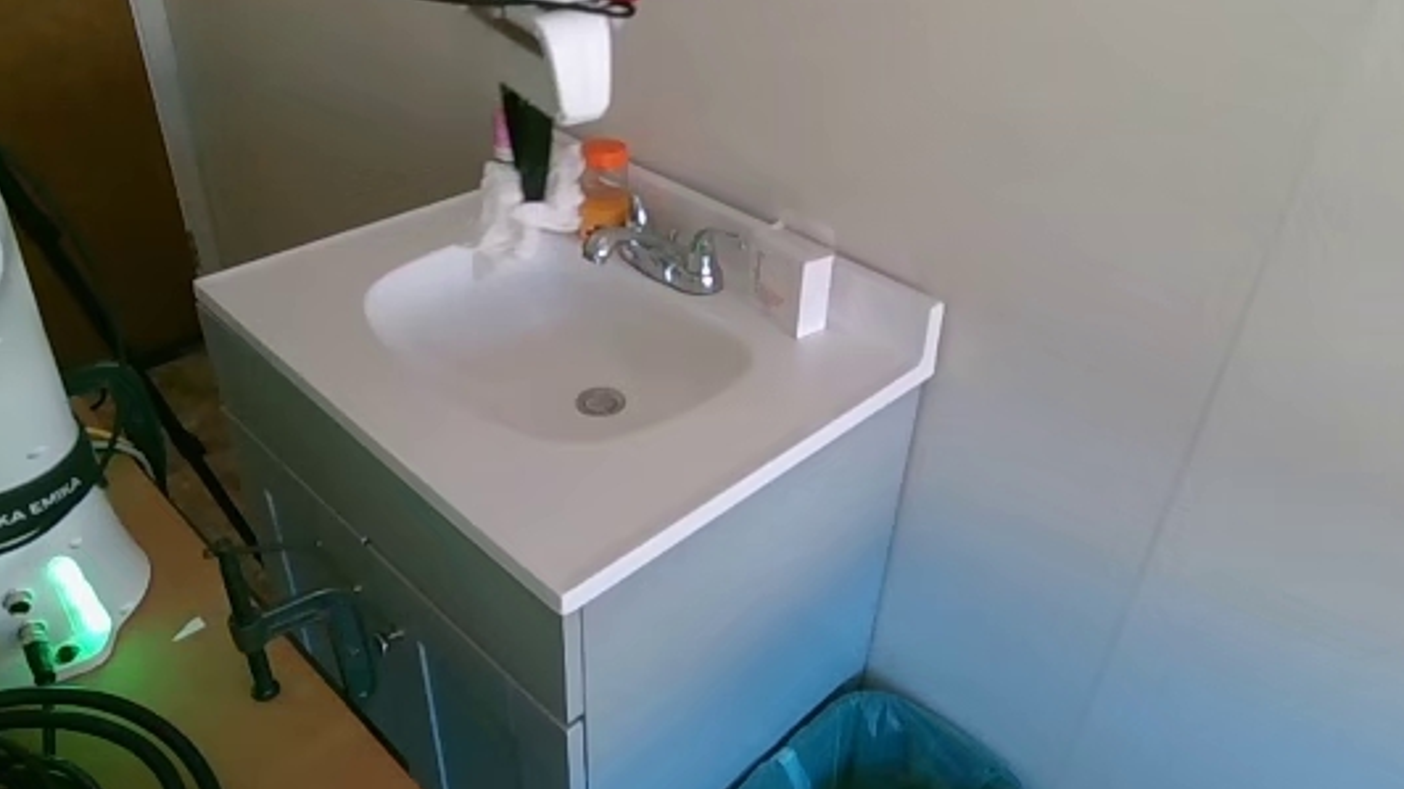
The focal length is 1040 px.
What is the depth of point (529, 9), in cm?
69.2
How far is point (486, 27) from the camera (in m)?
0.78
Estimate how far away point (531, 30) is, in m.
0.72
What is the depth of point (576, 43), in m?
0.70
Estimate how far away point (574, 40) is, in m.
0.69
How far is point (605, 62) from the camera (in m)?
0.71
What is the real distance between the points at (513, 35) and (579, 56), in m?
0.08
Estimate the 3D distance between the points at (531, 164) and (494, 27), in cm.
10.6
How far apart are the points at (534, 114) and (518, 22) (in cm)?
7.4
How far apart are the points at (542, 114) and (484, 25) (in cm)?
7.9
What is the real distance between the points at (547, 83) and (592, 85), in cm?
3.2
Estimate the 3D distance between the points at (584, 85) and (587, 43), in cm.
2.8
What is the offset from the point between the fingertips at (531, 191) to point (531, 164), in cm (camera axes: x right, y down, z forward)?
0.4, -1.6, -2.7
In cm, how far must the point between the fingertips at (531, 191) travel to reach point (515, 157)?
3.2
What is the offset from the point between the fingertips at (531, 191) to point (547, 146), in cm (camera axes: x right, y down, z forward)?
1.7, -3.0, -3.0
